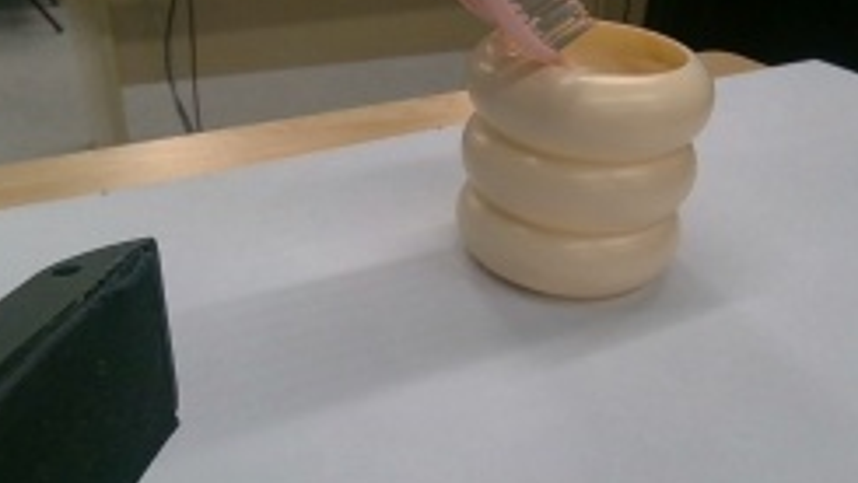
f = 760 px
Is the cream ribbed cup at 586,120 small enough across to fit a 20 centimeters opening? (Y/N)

Y

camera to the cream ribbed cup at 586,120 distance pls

28.5 centimeters

